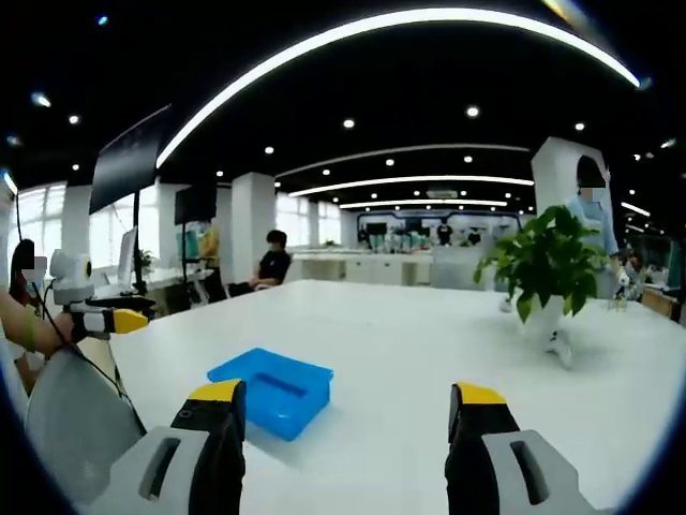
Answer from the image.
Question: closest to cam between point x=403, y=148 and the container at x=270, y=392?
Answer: The container at x=270, y=392

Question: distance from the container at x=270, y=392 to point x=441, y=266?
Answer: 167.1 centimeters

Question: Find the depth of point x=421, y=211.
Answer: 501.9 centimeters

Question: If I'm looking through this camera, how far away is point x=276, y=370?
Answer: 35.8 centimeters

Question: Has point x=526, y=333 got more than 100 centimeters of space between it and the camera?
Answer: No

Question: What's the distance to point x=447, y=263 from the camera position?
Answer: 170.5 centimeters

